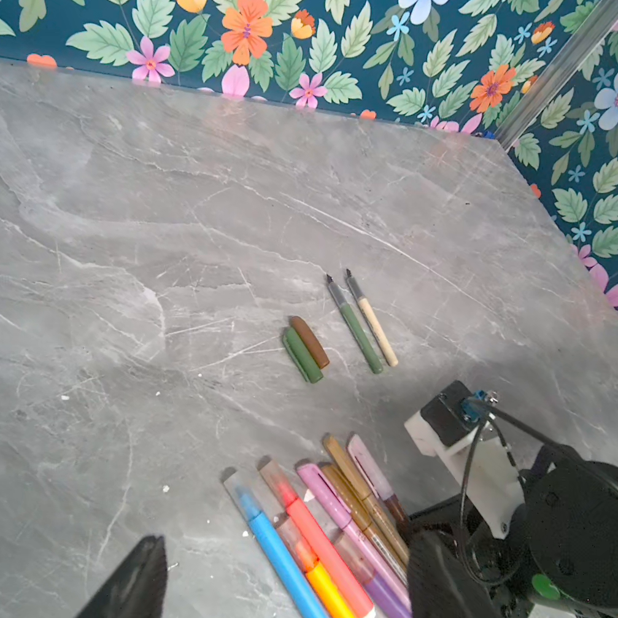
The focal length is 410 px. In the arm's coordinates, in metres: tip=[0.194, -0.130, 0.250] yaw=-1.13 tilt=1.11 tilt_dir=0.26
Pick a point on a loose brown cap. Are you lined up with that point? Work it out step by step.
Loose brown cap: at (310, 342)
Where the gripper would land, going straight down: (166, 614)
Gap right in the image ≈ 0.106 m
Gap up in the image ≈ 0.215 m
Image right, in the arm's axes = (cos(yaw), sin(yaw)) = (cos(-1.13), sin(-1.13)) = (0.427, -0.904)
Image up, in the arm's axes = (-sin(yaw), cos(yaw)) = (0.904, 0.427)
Move = gap right * image right + gap up * image up = 0.106 * (0.427, -0.904) + 0.215 * (0.904, 0.427) = (0.240, -0.004) m
Goal = tip + move = (0.194, -0.130) + (0.240, -0.004) = (0.434, -0.134) m
Length of the move = sqrt(0.240^2 + (-0.004)^2) = 0.240 m
Lined up (within 0.02 m)? 0.240 >= 0.02, so no
